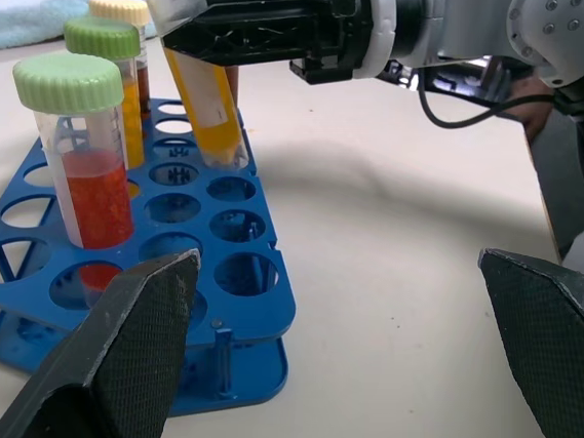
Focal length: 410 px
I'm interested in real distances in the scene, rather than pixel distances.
Question: How much is the distance from the spot at pixel (417, 409) to the spot at pixel (23, 373)?
Answer: 17.5 cm

Question: How much is the distance from the spot at pixel (550, 305) to the spot at pixel (220, 46)?
Answer: 18.5 cm

Question: How much is the distance from the spot at pixel (544, 232) to the spot at pixel (177, 169)?
Answer: 29.0 cm

Question: How far away from the viewer does the spot at pixel (220, 46) sit?
Answer: 20.3 cm

Question: Okay, the spot at pixel (328, 315) versus the spot at pixel (550, 305): which one's closer to the camera?
Answer: The spot at pixel (550, 305)

Question: From this vantage point, how far off is the spot at pixel (417, 409)?
Answer: 18.1 cm

